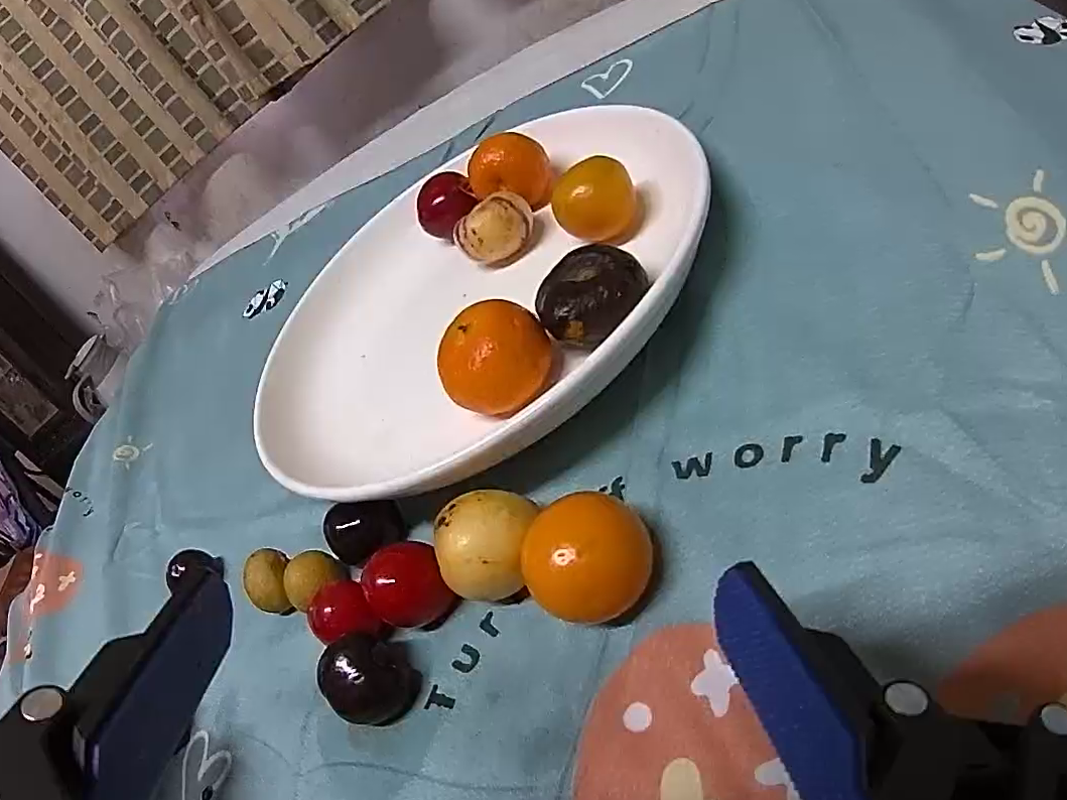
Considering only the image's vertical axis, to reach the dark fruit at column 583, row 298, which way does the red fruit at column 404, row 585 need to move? up
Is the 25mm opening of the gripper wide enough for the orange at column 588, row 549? no
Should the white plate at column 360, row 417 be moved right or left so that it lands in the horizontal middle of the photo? right
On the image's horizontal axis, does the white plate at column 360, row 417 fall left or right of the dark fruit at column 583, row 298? left
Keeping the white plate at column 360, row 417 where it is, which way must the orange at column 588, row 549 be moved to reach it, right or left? left
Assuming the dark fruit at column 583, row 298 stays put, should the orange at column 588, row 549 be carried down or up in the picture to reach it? up
